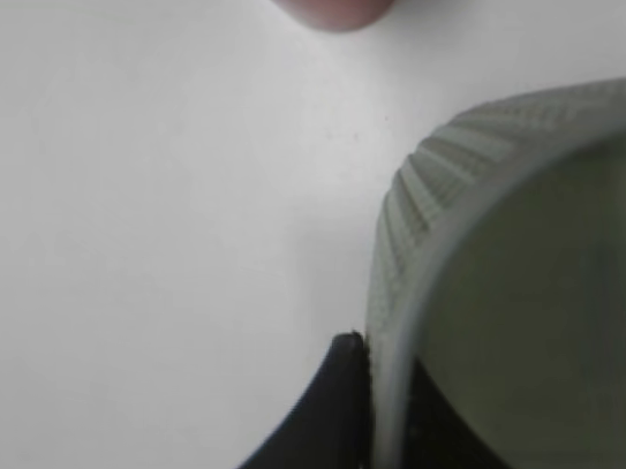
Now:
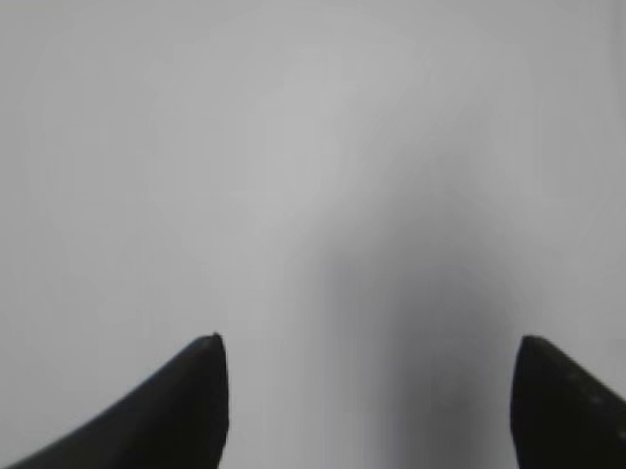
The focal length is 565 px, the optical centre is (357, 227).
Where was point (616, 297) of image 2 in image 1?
out of view
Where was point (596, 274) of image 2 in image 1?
out of view
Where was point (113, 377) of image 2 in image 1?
out of view
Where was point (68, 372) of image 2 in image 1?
out of view
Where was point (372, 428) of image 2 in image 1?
out of view
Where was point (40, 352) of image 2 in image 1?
out of view
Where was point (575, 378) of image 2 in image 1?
on the gripper
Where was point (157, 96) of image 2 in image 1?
out of view
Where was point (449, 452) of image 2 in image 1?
out of view
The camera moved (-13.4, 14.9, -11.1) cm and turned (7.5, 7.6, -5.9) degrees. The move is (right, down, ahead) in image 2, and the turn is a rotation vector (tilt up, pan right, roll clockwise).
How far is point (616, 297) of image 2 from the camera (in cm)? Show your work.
Same point in image 1: out of view, so can't triangulate
Depth by eye: about 35.6 cm
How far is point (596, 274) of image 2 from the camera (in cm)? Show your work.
Same point in image 1: out of view, so can't triangulate
Depth by eye: about 35.4 cm
